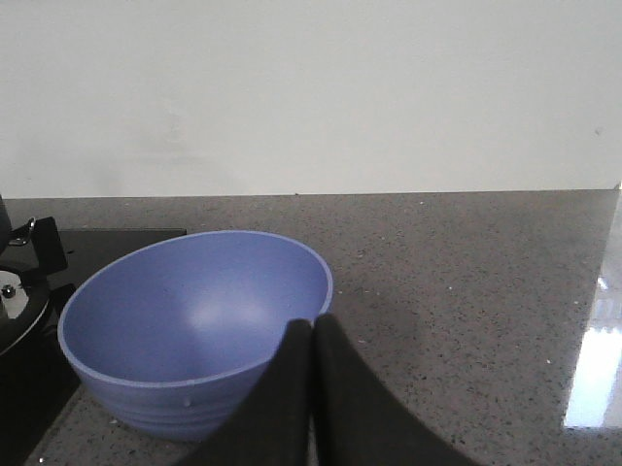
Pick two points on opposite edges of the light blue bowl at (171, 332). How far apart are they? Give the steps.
Actual size ≈ 14.5 cm
Edges: (103, 406), (265, 233)
Size in pixels = √((265 − 103)² + (406 − 233)²) = 237 px
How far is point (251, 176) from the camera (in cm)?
58.6
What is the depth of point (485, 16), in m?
0.486
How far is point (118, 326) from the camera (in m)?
0.291
